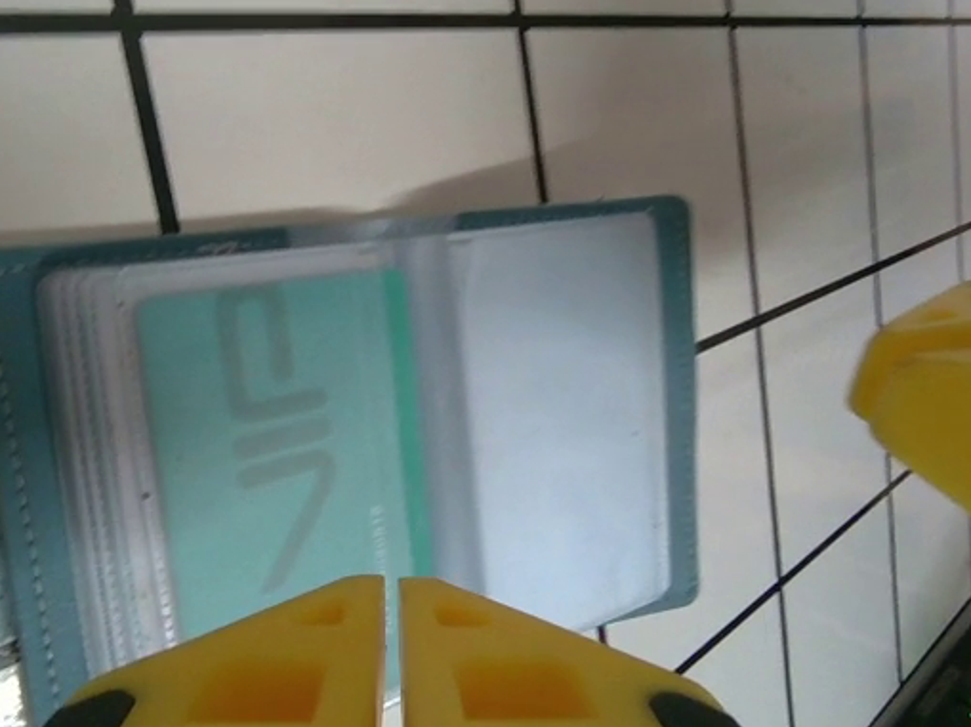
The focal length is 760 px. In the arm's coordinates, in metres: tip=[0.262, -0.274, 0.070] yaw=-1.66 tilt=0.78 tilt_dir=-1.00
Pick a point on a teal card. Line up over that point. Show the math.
Teal card: pixel (281, 447)
Going straight down, the gripper lands at: (216, 526)
Error right in the image ≈ 0.013 m
Error up in the image ≈ 0.013 m
Image right, in the arm's axes = (cos(yaw), sin(yaw)) = (cos(-1.66), sin(-1.66)) = (-0.089, -0.996)
Image up, in the arm's axes = (-sin(yaw), cos(yaw)) = (0.996, -0.089)
Move = error right × image right + error up × image up = 0.013 × (-0.089, -0.996) + 0.013 × (0.996, -0.089) = (0.012, -0.014) m
Target = tip + move = (0.262, -0.274) + (0.012, -0.014) = (0.274, -0.288) m
Distance to move = √(0.012² + (-0.014)²) = 0.018 m
Lined up already (within 0.02 m)? 0.018 < 0.02, so yes
